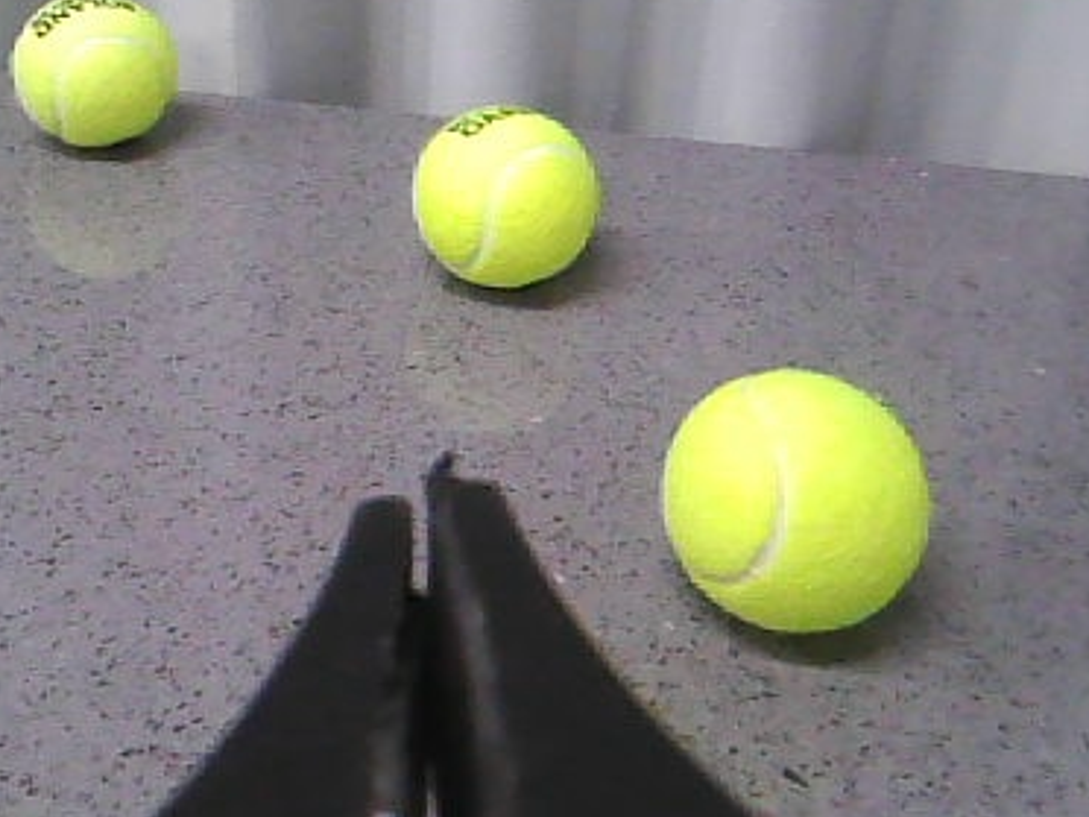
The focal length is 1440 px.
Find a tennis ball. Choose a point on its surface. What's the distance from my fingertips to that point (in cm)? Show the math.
Where the fingertips would meet: at (440, 599), depth ≈ 11.7 cm
Tennis ball: at (794, 487), depth ≈ 35.1 cm
Ahead = object depth - fingertip depth = 35.1 - 11.7 = 23.4 cm
Right of the fingertips ≈ 9.2 cm
Down from the fingertips ≈ 3.7 cm
Straight-line distance = √(ahead² + right² + down²) = √(23.4² + 9.2² + 3.7²) = 25.4 cm
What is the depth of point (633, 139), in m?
0.663
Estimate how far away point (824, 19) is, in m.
0.643
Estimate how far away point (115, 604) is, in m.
0.382
